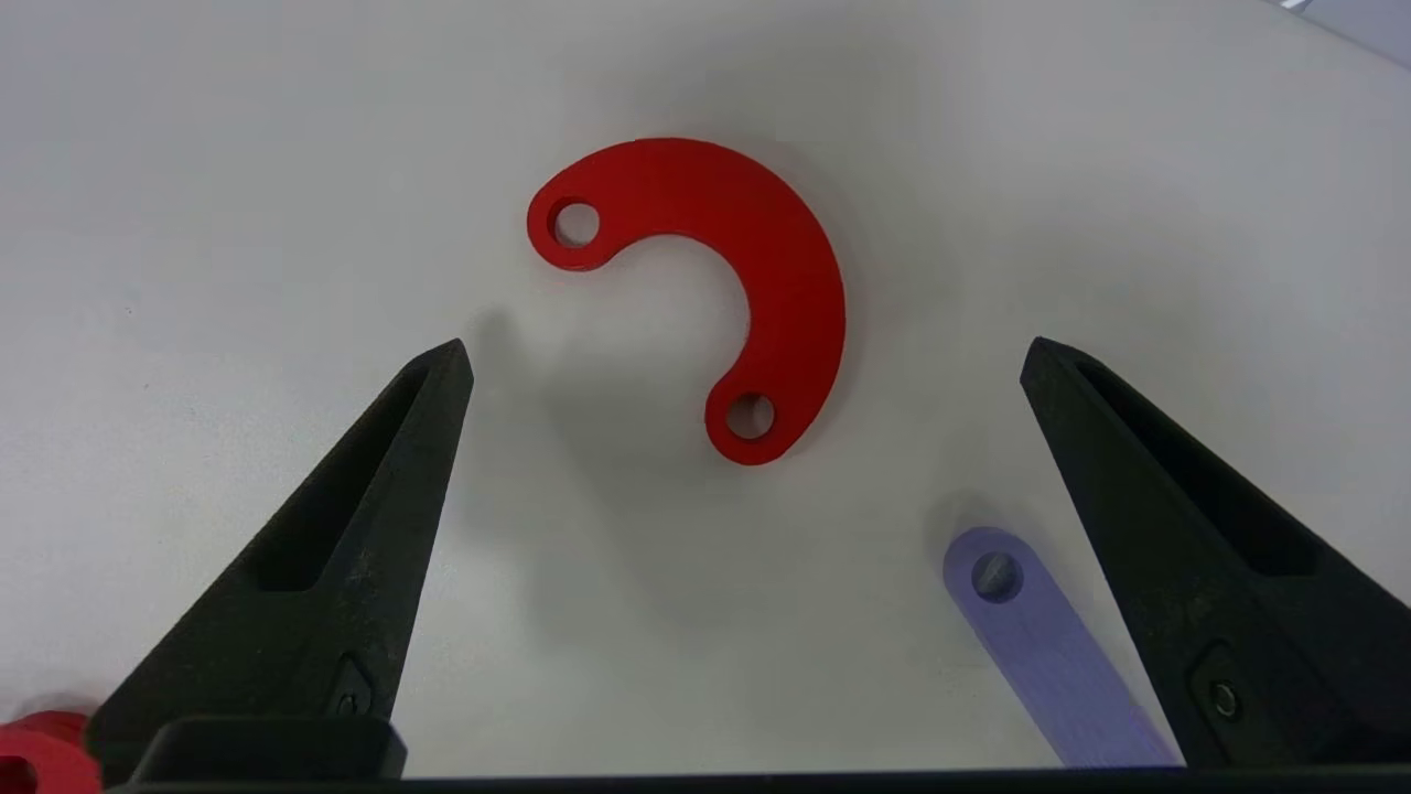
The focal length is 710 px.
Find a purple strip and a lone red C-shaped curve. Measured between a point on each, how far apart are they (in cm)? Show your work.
Purple strip: at (1042, 651), depth ≈ 13.8 cm
Lone red C-shaped curve: at (796, 280), depth ≈ 13.8 cm
Gap in the image plane ≈ 8.7 cm
Depth gap = 13.8 - 13.8 = 0.0 cm
Straight-line distance = sqrt(gap in the image plane^2 + depth gap^2) = sqrt(8.7^2 + 0.0^2) = 8.7 cm
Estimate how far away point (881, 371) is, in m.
0.145
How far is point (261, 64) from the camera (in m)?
0.146
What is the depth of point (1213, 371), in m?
0.146
